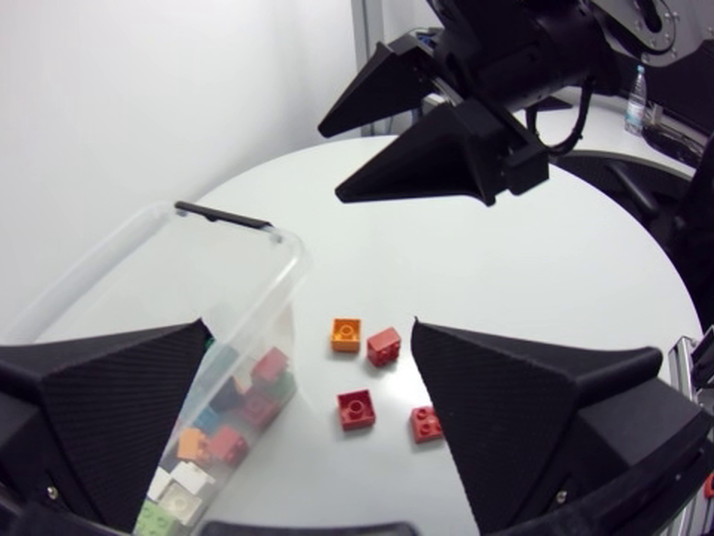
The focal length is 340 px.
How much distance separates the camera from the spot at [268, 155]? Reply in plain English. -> Seen from the camera, the spot at [268, 155] lies at a depth of 82.4 cm.
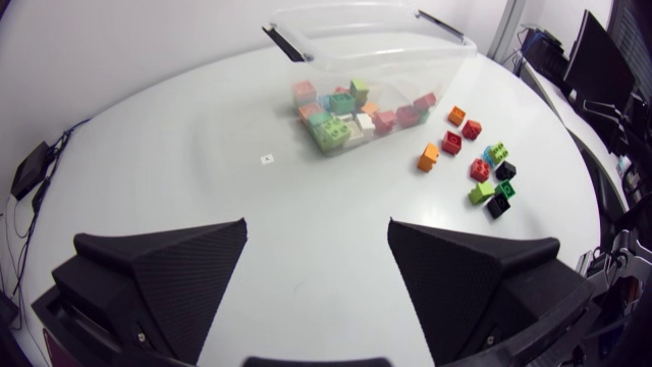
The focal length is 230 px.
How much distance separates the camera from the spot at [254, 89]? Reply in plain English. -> Seen from the camera, the spot at [254, 89] lies at a depth of 45.1 cm.
